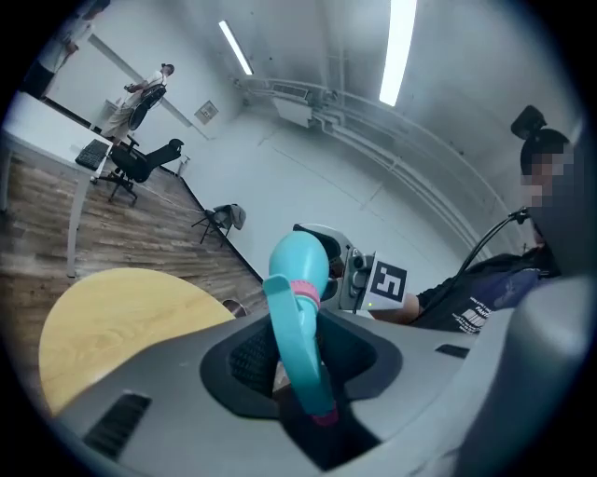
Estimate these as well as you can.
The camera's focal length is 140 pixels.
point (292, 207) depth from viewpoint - 276.6 cm
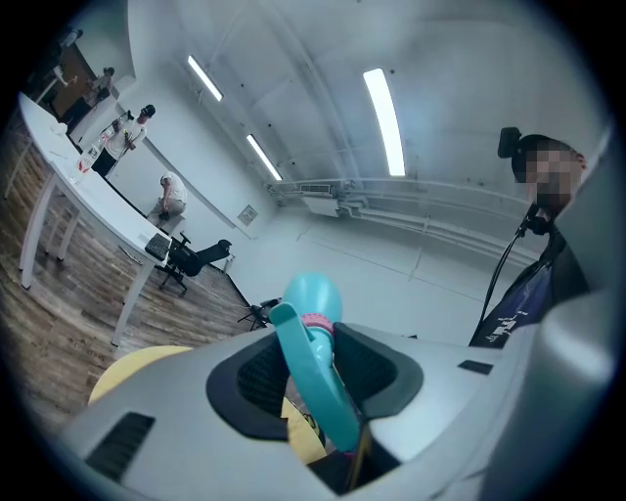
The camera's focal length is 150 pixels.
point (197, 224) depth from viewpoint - 372.7 cm
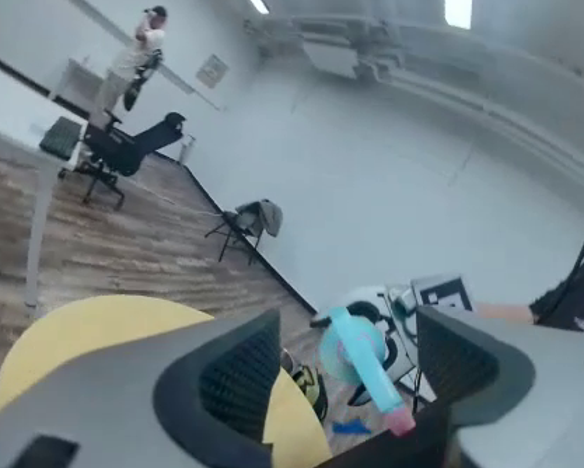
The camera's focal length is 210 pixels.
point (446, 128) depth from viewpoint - 207.4 cm
